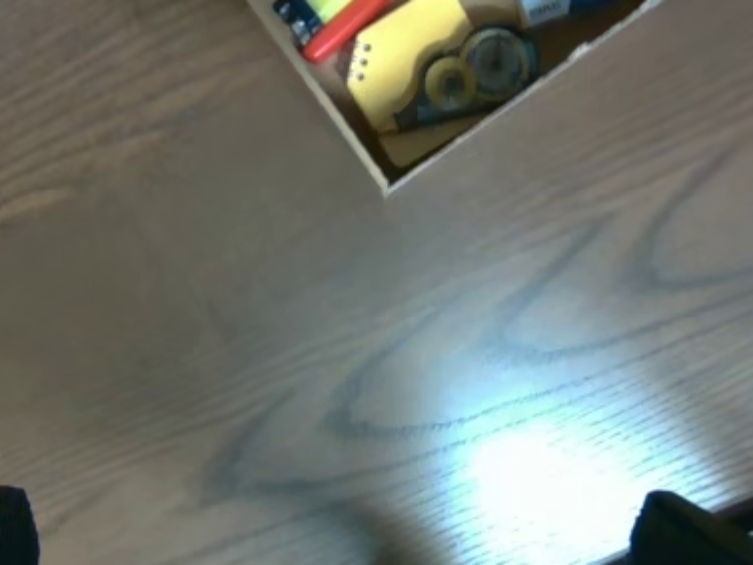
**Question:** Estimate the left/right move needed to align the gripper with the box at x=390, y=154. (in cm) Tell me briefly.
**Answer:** 3.8cm right, more or less.

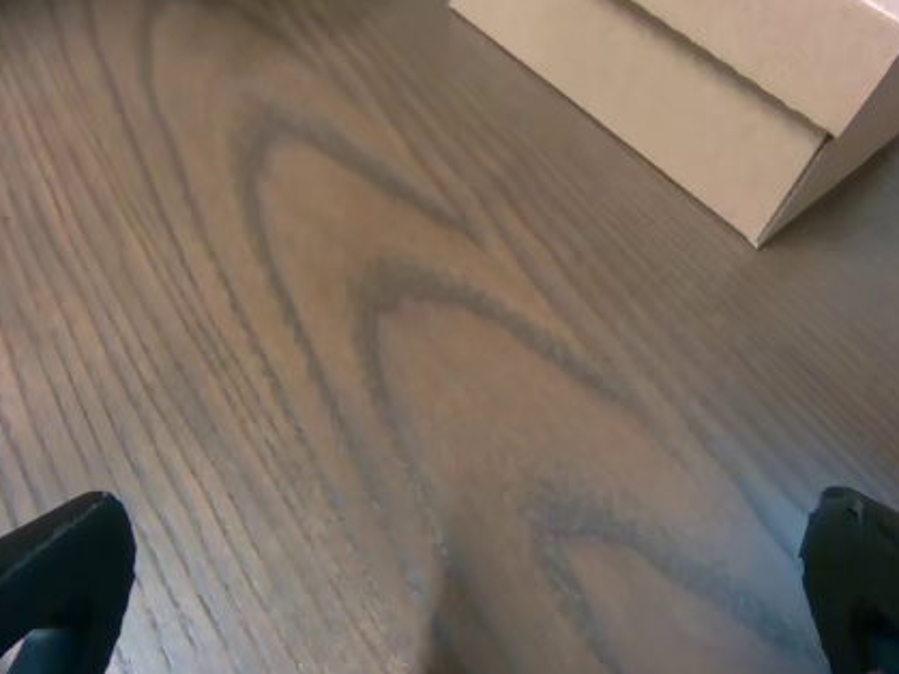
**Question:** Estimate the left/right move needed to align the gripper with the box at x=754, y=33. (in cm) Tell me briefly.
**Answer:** 9.4cm right, more or less.

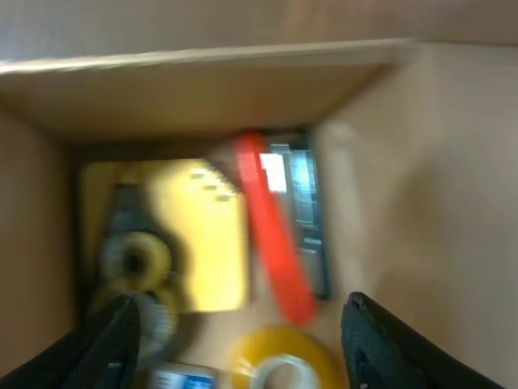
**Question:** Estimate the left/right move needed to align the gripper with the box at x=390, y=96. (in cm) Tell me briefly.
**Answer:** 5.6cm right, more or less.

